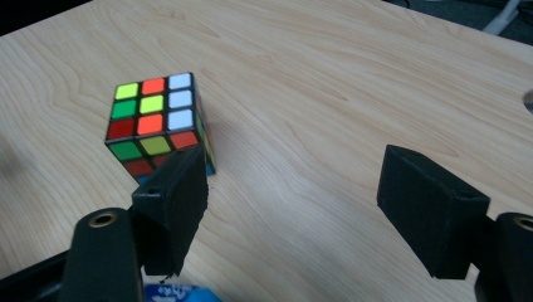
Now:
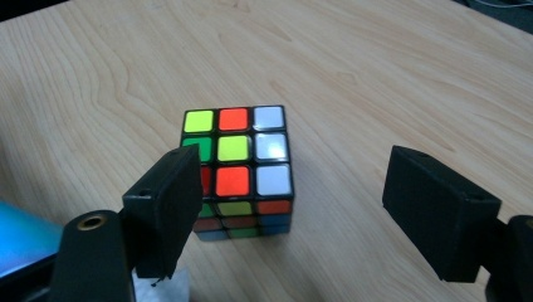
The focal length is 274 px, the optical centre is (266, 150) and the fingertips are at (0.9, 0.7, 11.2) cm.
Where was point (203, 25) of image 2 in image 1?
[144, 34]
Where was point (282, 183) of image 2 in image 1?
[186, 120]
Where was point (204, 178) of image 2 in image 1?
[128, 125]
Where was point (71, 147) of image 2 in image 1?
[31, 140]
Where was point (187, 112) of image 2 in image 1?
[118, 86]
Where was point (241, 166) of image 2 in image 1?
[157, 114]
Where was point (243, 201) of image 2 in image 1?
[158, 136]
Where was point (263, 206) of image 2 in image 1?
[175, 140]
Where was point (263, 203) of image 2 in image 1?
[174, 136]
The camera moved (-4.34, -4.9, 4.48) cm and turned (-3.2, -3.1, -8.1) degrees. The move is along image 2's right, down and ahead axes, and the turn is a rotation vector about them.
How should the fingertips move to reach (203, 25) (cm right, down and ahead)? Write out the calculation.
Same point in image 1: (144, 34)
Lens distortion: small
Without the rotation = (144, 34) rotated by (3.2, 3.1, 8.1) degrees = (177, 3)
Shift in x = 177 - 203 = -26 px
Pixels from centre = 177 - 266 = -89 px
Depth = (focal length * move right - pixels from centre * move ahead) / shift = (274 * (-4.34) - (-89) * 4.48) / (-26) = (-1189.16 - (-398.72)) / (-26) = -790.44 / (-26) = 30.4 cm
Right of the camera = (x - centre x) * depth / focal length = (203 - 266) * 30.4 / 274 = -7.0 cm
Down from the camera = (y - centre y) * depth / focal length = (25 - 150) * 30.4 / 274 = -13.9 cm
From the fingertips = (right, down, depth) - fingertips = (-7.0, -13.9, 30.4) - (0.9, 0.7, 11.2) = (-7.9, -14.6, 19.2) cm
Between the fingers? no
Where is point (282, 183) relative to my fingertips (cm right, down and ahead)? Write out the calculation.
Same point in image 1: (186, 120)
Lens distortion: small
Without the rotation = (186, 120) rotated by (3.2, 3.1, 8.1) degrees = (207, 95)
Shift in y = 95 - 183 = -88 px
Pixels from centre = 95 - 150 = -55 px
Depth = (focal length * move down - pixels from centre * move ahead) / shift = (274 * (-4.9) - (-55) * 4.48) / (-88) = (-1342.6 - (-246.4)) / (-88) = -1096.2 / (-88) = 12.5 cm
Right of the camera = (x - centre x) * depth / focal length = (282 - 266) * 12.5 / 274 = 0.7 cm
Down from the camera = (y - centre y) * depth / focal length = (183 - 150) * 12.5 / 274 = 1.5 cm
From the fingertips = (right, down, depth) - fingertips = (0.7, 1.5, 12.5) - (0.9, 0.7, 11.2) = (-0.2, 0.8, 1.3) cm
Between the fingers? maybe
